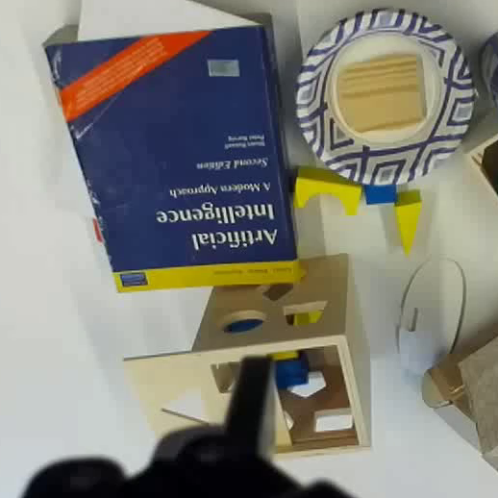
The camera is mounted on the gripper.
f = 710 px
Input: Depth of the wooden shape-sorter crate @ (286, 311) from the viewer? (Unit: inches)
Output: 25.5 in
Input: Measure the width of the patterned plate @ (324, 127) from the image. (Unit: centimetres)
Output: 15.2 cm
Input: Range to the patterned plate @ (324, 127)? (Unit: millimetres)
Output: 629 mm
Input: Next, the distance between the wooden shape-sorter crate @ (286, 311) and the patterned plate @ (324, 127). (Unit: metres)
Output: 0.169 m
